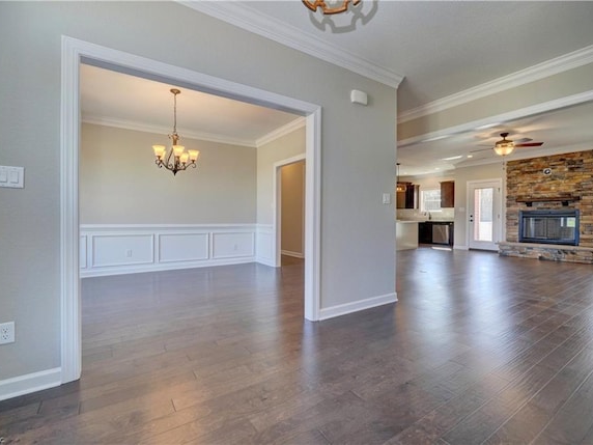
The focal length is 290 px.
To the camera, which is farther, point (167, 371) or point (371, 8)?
point (371, 8)

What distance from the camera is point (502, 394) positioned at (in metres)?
1.75

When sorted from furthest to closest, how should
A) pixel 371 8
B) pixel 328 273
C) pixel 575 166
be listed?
pixel 575 166
pixel 328 273
pixel 371 8

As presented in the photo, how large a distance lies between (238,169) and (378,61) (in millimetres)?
4031

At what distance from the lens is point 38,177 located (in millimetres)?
1818

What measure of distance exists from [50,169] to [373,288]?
3141 millimetres

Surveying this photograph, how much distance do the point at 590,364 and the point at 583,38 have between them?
295 centimetres

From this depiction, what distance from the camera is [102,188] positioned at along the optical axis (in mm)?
5156

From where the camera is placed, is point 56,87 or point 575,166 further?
point 575,166

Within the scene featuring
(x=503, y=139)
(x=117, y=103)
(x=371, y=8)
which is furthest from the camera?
(x=503, y=139)

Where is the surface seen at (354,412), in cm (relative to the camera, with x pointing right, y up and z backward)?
(32, -105, -161)

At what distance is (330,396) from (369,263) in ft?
6.14

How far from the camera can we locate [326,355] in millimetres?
2270

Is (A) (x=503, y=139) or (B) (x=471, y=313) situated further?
(A) (x=503, y=139)

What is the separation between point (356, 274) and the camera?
330 cm

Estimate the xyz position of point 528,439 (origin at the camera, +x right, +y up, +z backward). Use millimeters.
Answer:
(1129, -1055, -1404)

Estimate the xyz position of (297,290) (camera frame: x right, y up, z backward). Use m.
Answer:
(0.01, -0.98, -4.19)

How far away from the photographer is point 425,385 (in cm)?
186

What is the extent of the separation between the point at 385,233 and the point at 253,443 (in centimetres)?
266

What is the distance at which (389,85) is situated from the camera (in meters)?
3.54

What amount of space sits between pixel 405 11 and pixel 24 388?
3.83 metres

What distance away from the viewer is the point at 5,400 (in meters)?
1.72

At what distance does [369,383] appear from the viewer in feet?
6.18
